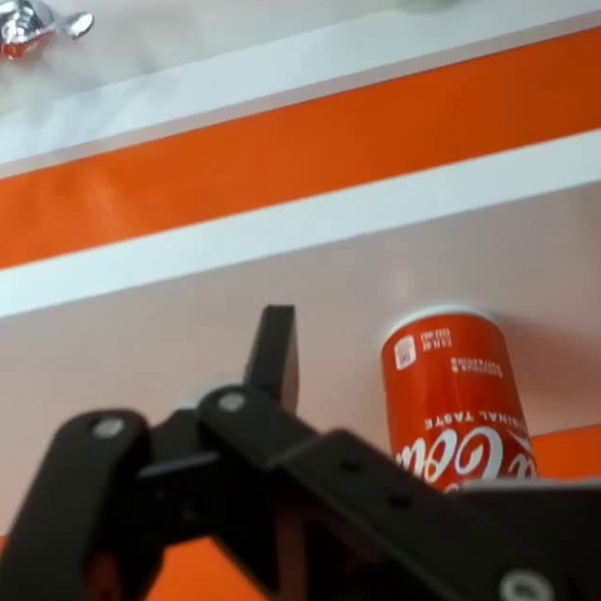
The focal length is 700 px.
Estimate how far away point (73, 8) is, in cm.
72.1
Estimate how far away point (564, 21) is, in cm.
67.0
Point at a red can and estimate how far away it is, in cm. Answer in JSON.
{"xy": [458, 432], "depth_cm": 26.5}
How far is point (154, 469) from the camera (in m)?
0.106
